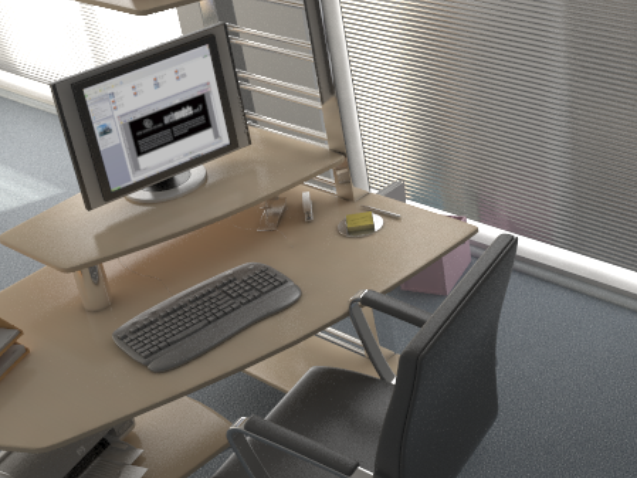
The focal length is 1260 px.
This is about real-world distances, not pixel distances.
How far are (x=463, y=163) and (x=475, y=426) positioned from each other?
1862 millimetres

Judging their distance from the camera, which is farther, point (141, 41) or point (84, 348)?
point (141, 41)

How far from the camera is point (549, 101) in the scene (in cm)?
424

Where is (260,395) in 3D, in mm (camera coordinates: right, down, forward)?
(-192, 521, 4210)

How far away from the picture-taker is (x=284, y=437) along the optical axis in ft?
9.05

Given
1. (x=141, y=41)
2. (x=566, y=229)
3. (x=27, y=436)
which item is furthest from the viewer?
(x=141, y=41)

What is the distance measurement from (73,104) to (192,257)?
55cm

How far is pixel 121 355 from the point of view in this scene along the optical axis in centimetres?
321

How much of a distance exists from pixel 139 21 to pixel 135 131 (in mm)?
2456

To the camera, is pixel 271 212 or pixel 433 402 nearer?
pixel 433 402

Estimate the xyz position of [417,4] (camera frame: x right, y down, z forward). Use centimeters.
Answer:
(36, -83, 449)

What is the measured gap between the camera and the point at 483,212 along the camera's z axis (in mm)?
4743

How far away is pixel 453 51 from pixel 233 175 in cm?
120

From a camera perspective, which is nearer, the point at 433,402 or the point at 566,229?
the point at 433,402

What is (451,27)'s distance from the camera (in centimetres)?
442

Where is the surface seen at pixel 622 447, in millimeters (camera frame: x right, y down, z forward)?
(903, 621, 3680)

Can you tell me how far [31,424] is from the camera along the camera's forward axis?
3.02 metres

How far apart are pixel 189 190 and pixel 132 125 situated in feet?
0.83

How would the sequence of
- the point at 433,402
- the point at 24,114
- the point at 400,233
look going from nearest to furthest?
the point at 433,402 < the point at 400,233 < the point at 24,114

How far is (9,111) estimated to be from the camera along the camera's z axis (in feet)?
22.1

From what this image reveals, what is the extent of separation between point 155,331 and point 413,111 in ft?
6.09

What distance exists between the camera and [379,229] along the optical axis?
11.6 feet

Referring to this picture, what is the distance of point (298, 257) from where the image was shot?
3.49m
